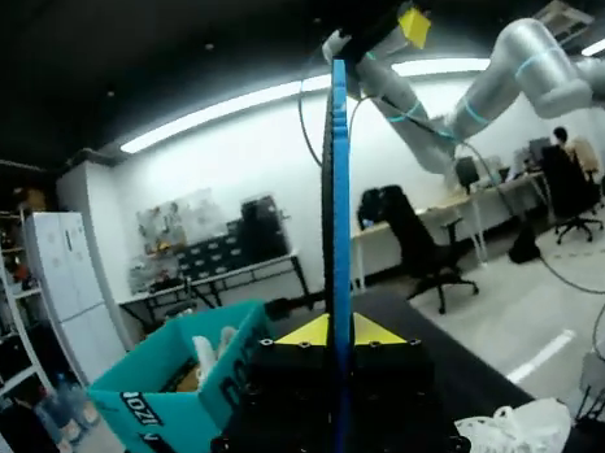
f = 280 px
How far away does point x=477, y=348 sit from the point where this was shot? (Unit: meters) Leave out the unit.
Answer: 1.310
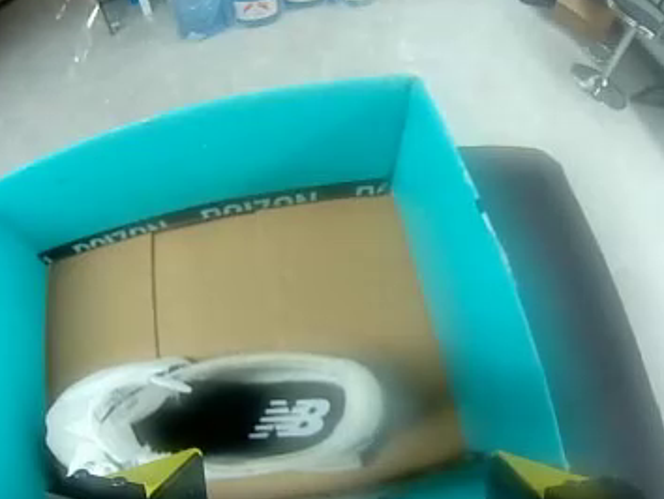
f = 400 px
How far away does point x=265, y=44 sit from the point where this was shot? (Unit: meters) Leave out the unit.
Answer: 1.777
